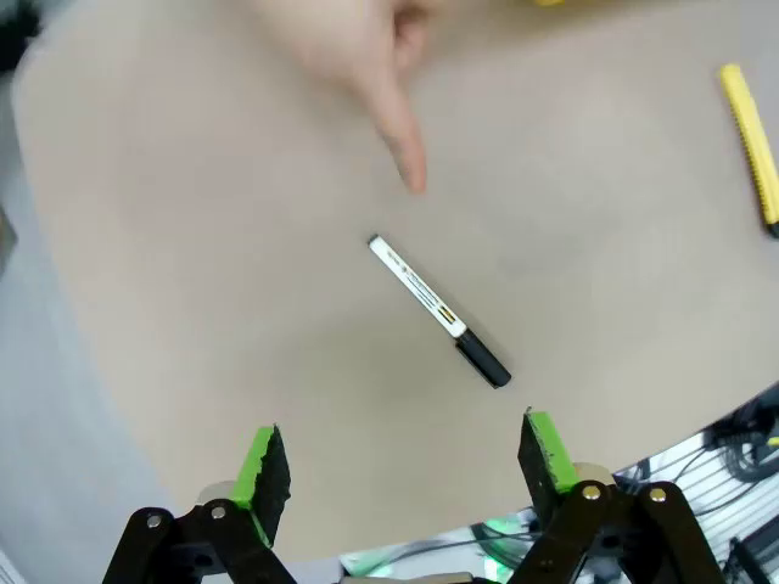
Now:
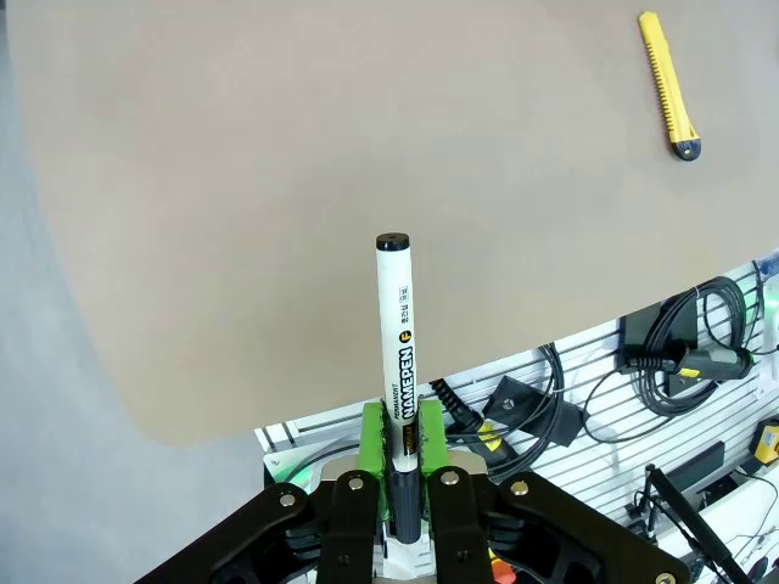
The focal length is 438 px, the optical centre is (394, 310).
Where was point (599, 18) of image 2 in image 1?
[678, 80]
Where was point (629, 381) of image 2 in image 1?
[717, 454]
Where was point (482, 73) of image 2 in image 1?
[555, 171]
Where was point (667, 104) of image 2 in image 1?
[759, 176]
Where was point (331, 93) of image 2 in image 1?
[381, 214]
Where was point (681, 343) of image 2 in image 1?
[769, 414]
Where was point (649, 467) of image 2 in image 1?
[732, 540]
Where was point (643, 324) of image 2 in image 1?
hidden
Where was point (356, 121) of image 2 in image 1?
[413, 245]
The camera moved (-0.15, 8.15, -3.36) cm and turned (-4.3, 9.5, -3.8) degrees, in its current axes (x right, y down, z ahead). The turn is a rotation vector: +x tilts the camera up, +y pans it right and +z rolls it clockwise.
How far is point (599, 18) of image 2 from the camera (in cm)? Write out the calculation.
Same point in image 1: (678, 80)
Lens distortion: too large to triangulate
Estimated depth ~ 29.7 cm
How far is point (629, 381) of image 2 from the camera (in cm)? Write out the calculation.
Same point in image 1: (717, 454)
Lens distortion: too large to triangulate
Estimated depth ~ 58.0 cm
